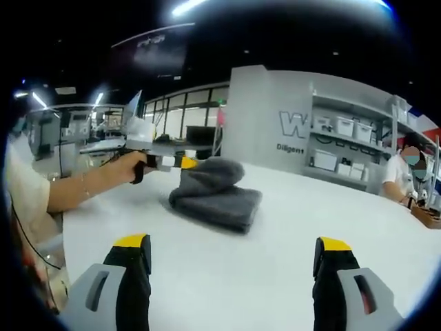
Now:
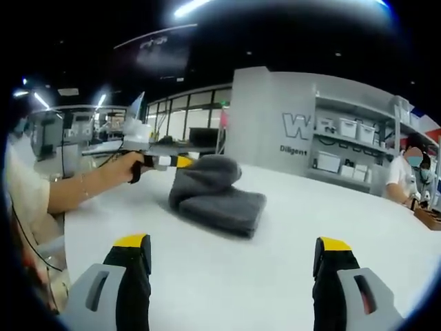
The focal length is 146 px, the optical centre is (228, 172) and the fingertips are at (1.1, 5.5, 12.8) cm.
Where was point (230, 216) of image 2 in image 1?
[226, 212]
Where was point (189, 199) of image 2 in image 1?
[189, 198]
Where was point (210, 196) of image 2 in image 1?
[211, 195]
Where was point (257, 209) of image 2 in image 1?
[252, 204]
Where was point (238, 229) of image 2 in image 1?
[233, 224]
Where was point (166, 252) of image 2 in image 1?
[165, 251]
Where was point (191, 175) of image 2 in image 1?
[196, 176]
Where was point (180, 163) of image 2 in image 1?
[185, 164]
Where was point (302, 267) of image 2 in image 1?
[300, 264]
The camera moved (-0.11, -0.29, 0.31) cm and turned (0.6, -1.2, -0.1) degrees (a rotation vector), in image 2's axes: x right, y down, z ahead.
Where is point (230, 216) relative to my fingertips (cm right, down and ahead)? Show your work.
Same point in image 1: (226, 212)
Lens distortion: small
Without the rotation = (226, 212) rotated by (-0.6, 1.2, 0.1) degrees = (229, 214)
Shift in y = 214 - 216 = -2 px, too small to triangulate
Estimated depth ~ 27.2 cm
Right of the camera ~ 0.4 cm
Down from the camera ~ 8.6 cm
Offset = (right, down, depth) - fingertips = (0.4, 8.6, 27.2) - (1.1, 5.5, 12.8) = (-0.7, 3.1, 14.4) cm
Between the fingers? no
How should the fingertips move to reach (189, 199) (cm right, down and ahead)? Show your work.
Same point in image 1: (189, 198)
Lens distortion: small
Without the rotation = (189, 198) rotated by (-0.6, 1.2, 0.1) degrees = (192, 199)
Shift in x = 192 - 189 = 3 px, too small to triangulate
Estimated depth ~ 32.1 cm
Right of the camera ~ -8.9 cm
Down from the camera ~ 6.2 cm
Offset = (right, down, depth) - fingertips = (-8.9, 6.2, 32.1) - (1.1, 5.5, 12.8) = (-10.0, 0.7, 19.3) cm
Between the fingers? no
